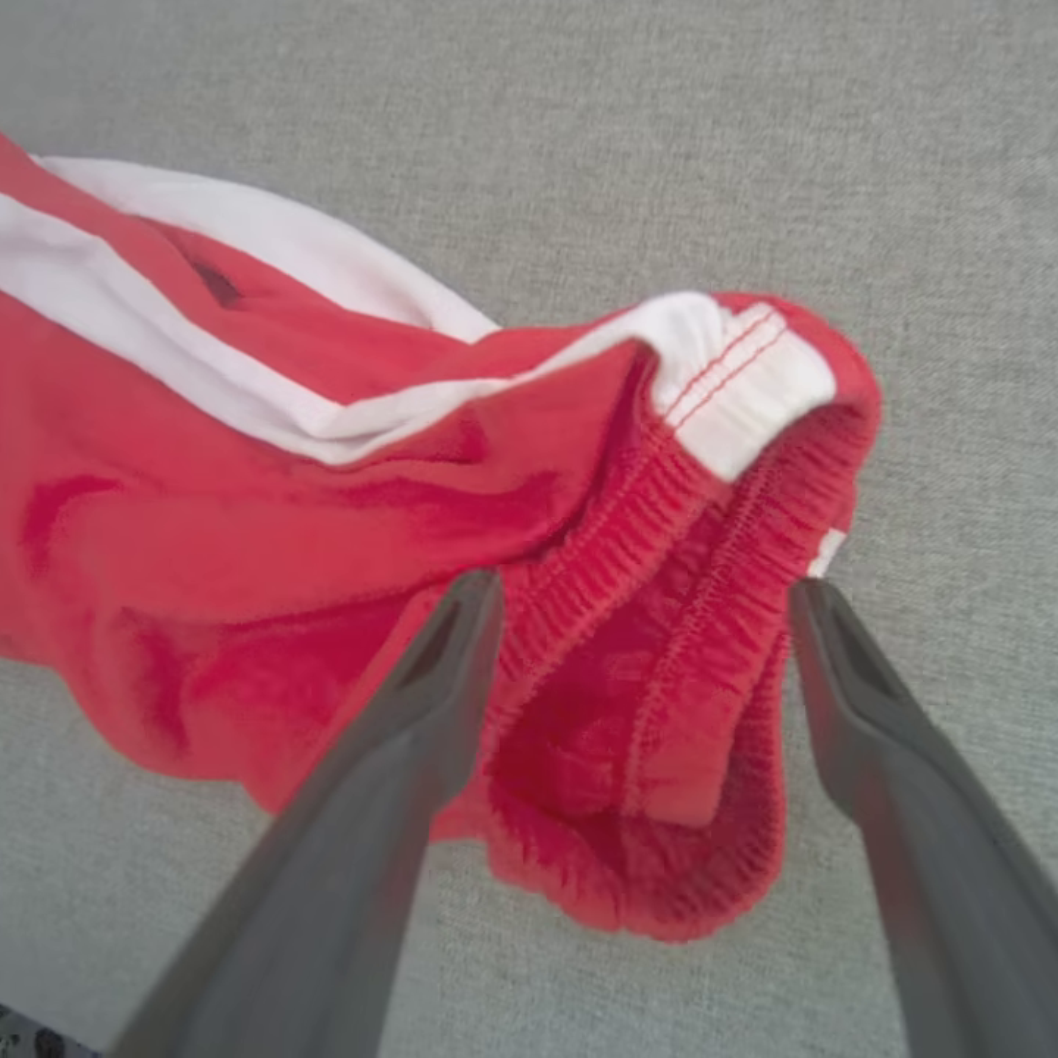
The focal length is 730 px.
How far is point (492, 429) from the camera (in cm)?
13.0
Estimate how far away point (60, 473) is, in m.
0.173
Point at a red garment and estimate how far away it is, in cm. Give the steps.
Position in the image: (188, 431)
Edges: (250, 790), (378, 244)
Span in the image = √((378 − 250)² + (790 − 244)²) = 561 px
Physical span ≈ 13.2 cm
Depth = focal length × physical span / span in the image = 730 × 13.2 / 561 = 17.2 cm
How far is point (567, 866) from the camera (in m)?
0.142
